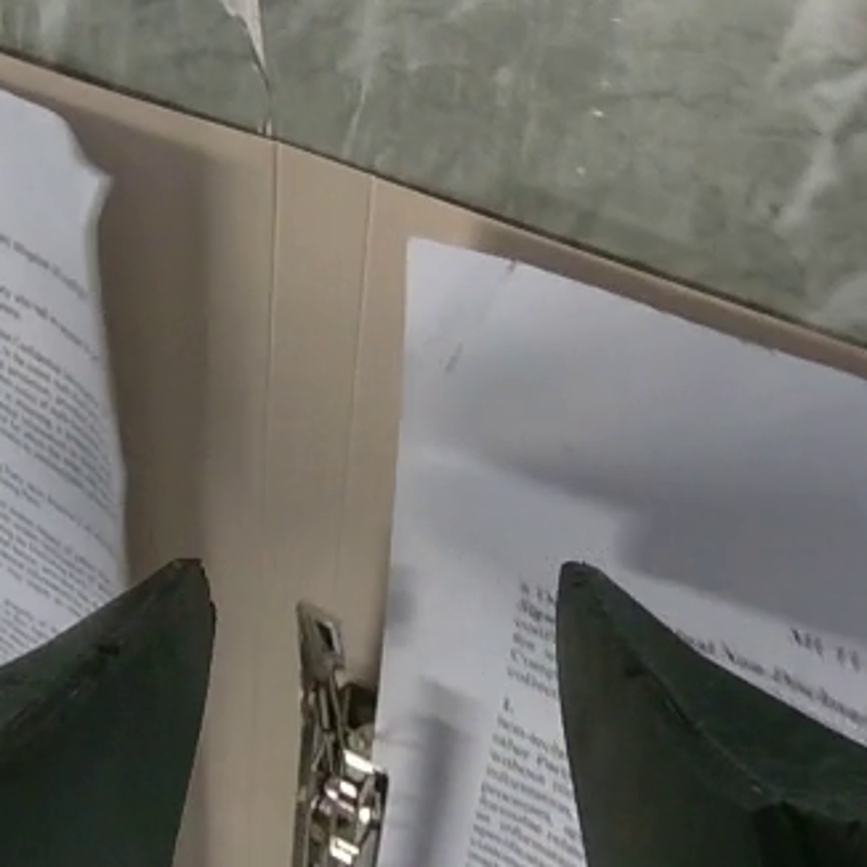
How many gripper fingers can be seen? Two gripper fingers can be seen.
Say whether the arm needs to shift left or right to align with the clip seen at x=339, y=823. left
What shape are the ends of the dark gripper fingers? Tapered, with blunt tips
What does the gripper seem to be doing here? It seems to be handling papers in an open folder or binder.
